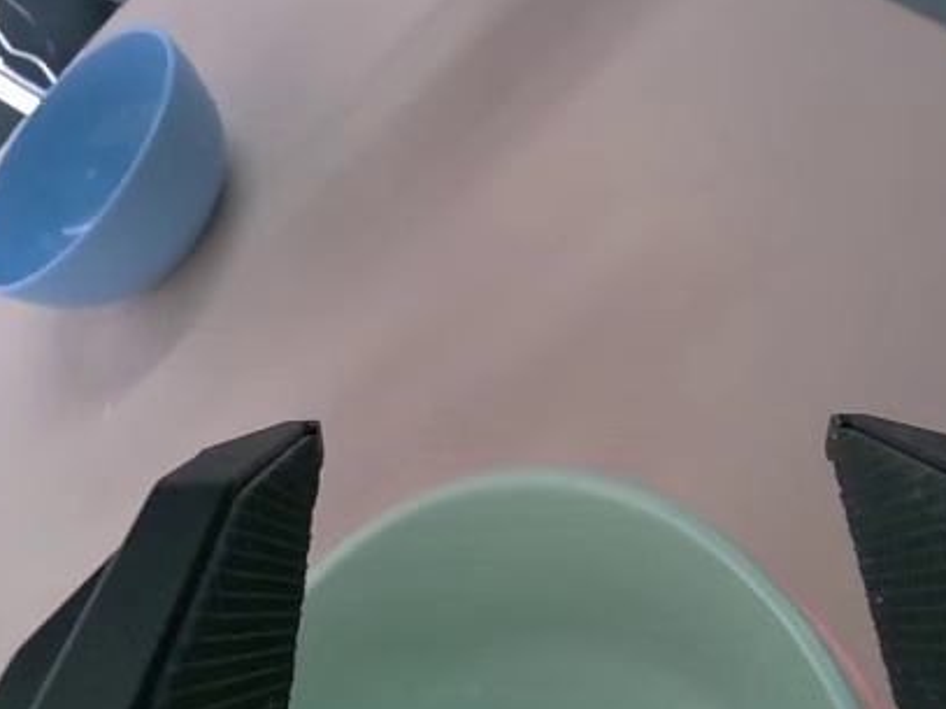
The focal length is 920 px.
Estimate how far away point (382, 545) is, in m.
0.168
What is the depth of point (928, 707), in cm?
8.1
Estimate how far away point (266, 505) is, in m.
0.081
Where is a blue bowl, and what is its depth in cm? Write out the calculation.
Pixel: (129, 224)
Edge pixels: (18, 296), (197, 76)
Size in the image = √((197 − 18)² + (296 − 76)²) = 284 px
Physical size ≈ 11.6 cm
Depth = focal length × physical size / size in the image = 920 × 11.6 / 284 = 37.6 cm
